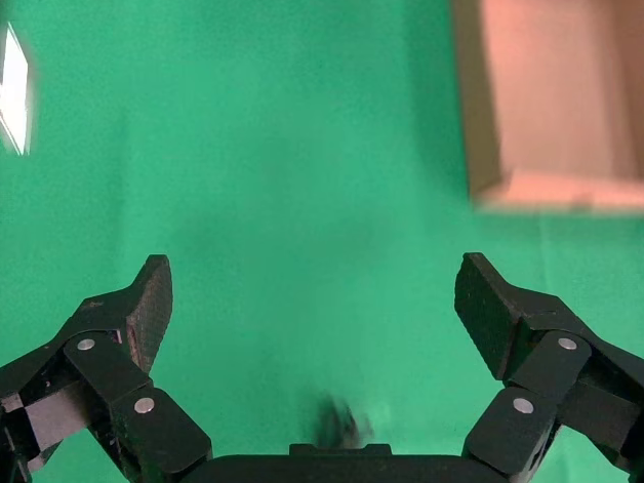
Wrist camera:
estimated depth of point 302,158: 13.1 in
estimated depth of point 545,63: 16.0 in
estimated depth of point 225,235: 12.2 in
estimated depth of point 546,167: 15.3 in
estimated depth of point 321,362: 12.3 in
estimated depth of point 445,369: 13.3 in
